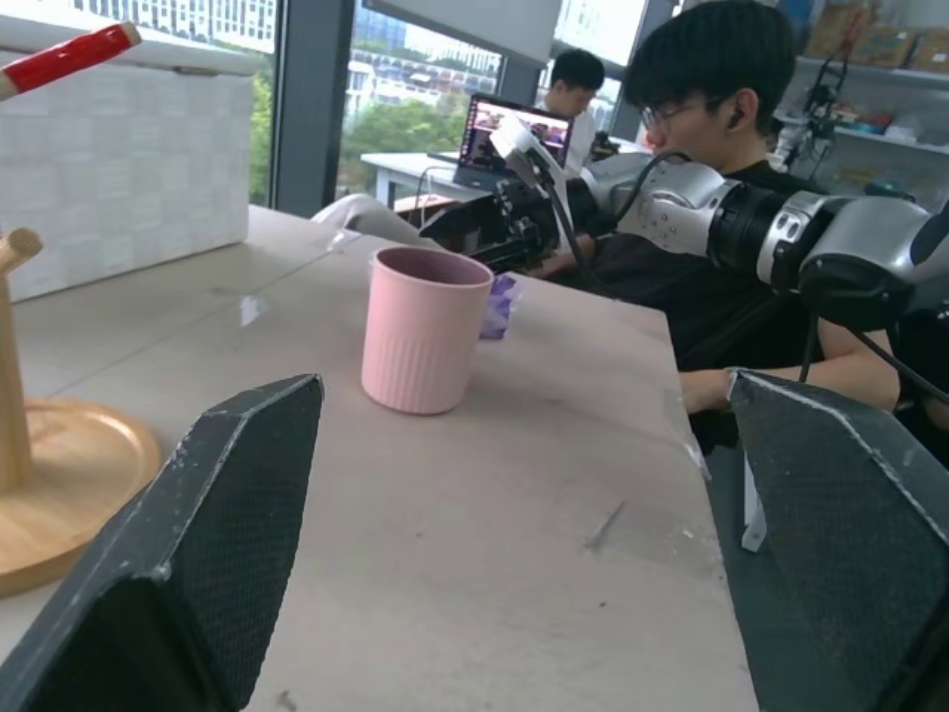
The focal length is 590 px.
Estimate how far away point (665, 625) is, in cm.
27.7
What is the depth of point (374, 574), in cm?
26.9
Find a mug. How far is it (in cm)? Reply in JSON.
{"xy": [426, 328], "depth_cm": 37.5}
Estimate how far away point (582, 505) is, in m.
0.347
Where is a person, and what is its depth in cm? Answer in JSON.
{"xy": [711, 104], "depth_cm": 84.6}
